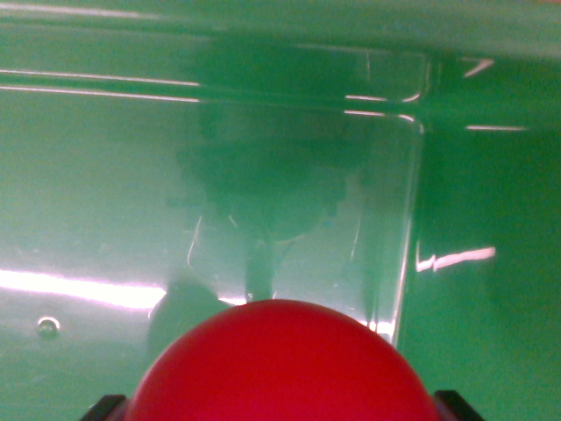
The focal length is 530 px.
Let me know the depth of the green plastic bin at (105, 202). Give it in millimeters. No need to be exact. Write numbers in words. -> Two hundred forty-five millimetres
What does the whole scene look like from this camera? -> The camera looks into a glossy green container with smooth surfaces that reflect bright streaks of light. A rounded, smooth red shape fills the bottom middle of the view, with small dark parts at either side of it.
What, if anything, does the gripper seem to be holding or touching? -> It can't be told for certain, but a smooth, rounded red shape sits between two dark parts at the bottom edge, and it could be either a held object or part of the gripper.
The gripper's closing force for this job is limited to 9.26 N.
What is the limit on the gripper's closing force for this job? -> 9.26 N
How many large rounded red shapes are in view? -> There is one large rounded red shape.
